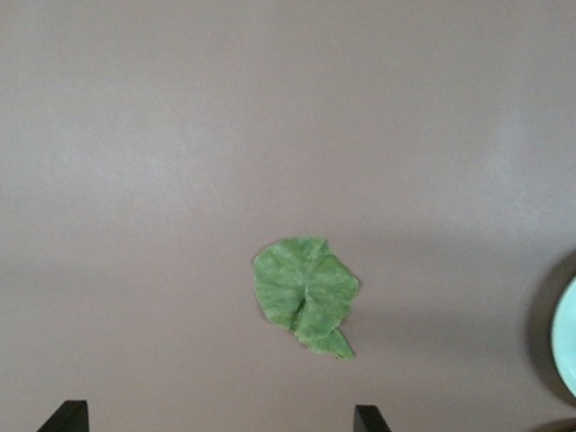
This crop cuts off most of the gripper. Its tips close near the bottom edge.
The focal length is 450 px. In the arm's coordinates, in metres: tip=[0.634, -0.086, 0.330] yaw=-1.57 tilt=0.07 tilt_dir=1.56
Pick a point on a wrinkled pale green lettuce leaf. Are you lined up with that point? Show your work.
Wrinkled pale green lettuce leaf: pixel (305, 287)
Spot straight below the gripper: (263, 287)
Error right in the picture ≈ 0.045 m
Error up in the picture ≈ 0.002 m
Picture right, in the arm's axes = (cos(yaw), sin(yaw)) = (cos(-1.57), sin(-1.57)) = (0.001, -1.000)
Picture up, in the arm's axes = (-sin(yaw), cos(yaw)) = (1.000, 0.001)
Move = error right × picture right + error up × picture up = 0.045 × (0.001, -1.000) + 0.002 × (1.000, 0.001) = (0.002, -0.045) m
Target = tip + move = (0.634, -0.086) + (0.002, -0.045) = (0.636, -0.131) m
Distance to move = √(0.002² + (-0.045)²) = 0.045 m
Lined up (within 0.02 m)? 0.045 ≥ 0.02, so no
